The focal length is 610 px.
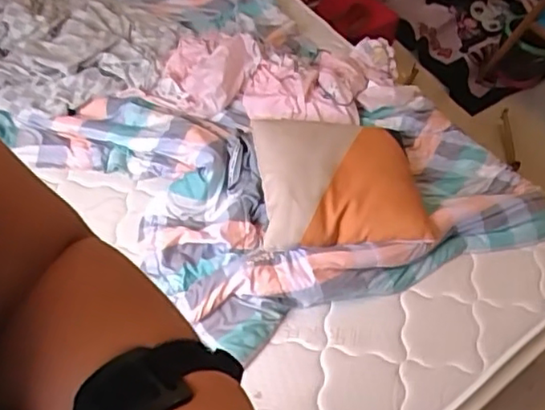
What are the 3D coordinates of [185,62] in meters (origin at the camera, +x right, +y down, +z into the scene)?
(-0.247, -0.407, 1.776)

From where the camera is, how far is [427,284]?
143.3cm

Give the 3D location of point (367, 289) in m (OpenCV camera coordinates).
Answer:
(0.215, 0.192, 1.384)

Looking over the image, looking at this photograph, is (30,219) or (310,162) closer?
(30,219)

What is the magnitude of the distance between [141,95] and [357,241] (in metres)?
0.77

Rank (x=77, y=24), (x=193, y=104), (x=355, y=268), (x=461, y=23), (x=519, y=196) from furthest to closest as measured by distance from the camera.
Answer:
(x=461, y=23)
(x=77, y=24)
(x=193, y=104)
(x=519, y=196)
(x=355, y=268)

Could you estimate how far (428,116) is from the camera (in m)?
1.68

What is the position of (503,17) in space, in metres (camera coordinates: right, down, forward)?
(1.006, -0.818, 2.574)

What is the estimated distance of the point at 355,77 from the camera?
1720 mm

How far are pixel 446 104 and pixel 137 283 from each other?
227.2 centimetres

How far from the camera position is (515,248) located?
1.46 meters

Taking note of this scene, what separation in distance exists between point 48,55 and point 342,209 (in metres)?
0.93

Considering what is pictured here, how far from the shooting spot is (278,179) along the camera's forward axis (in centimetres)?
149.3

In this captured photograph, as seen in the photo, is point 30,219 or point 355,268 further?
point 355,268

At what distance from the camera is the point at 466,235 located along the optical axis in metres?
1.46

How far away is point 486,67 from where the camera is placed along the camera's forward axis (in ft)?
7.65

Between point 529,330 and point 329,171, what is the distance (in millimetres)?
585

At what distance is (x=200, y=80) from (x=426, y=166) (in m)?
0.66

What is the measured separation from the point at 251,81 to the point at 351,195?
524 millimetres

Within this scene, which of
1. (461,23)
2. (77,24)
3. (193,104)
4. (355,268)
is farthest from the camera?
(461,23)

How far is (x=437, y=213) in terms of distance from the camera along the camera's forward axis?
4.739 feet

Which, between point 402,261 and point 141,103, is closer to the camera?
point 402,261

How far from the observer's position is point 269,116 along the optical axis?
1650 millimetres
